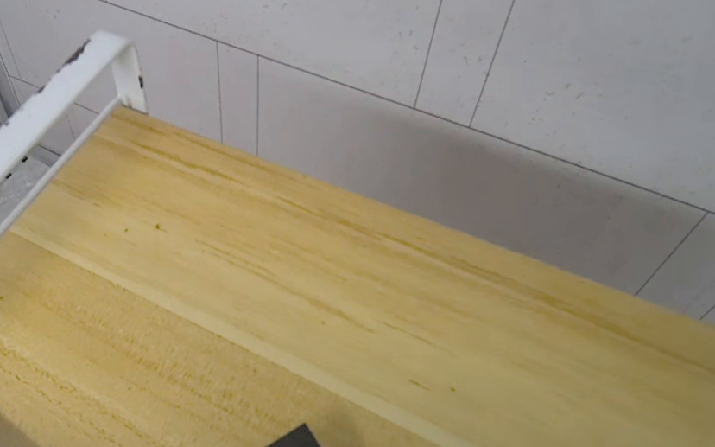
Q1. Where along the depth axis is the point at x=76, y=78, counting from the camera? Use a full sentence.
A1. In camera coordinates, the point at x=76, y=78 has a depth of 165 millimeters.

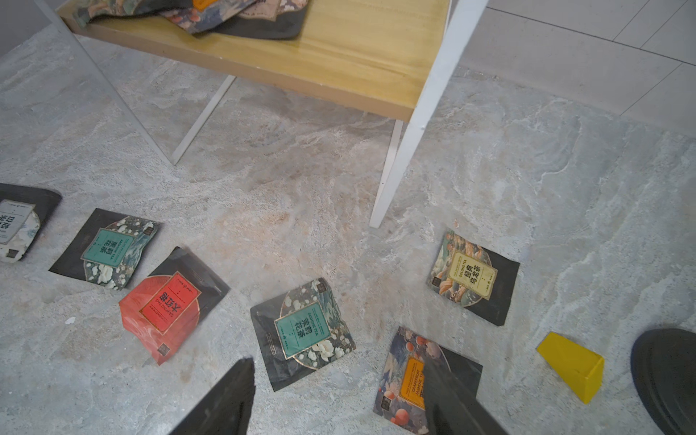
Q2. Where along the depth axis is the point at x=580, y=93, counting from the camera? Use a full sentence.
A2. In camera coordinates, the point at x=580, y=93 has a depth of 420 millimeters.

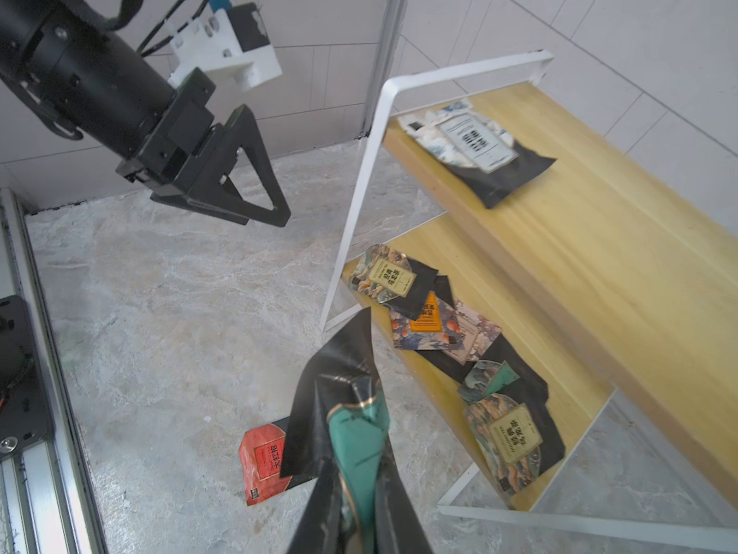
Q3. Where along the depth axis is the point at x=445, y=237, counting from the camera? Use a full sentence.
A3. In camera coordinates, the point at x=445, y=237 has a depth of 438 millimeters.

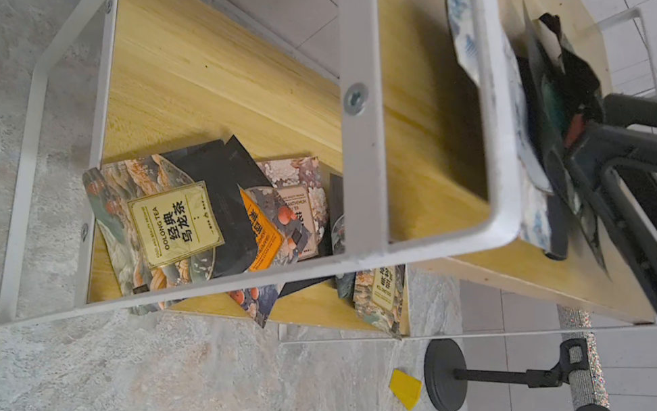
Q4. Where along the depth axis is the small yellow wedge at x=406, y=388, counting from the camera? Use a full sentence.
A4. In camera coordinates, the small yellow wedge at x=406, y=388 has a depth of 649 millimeters.

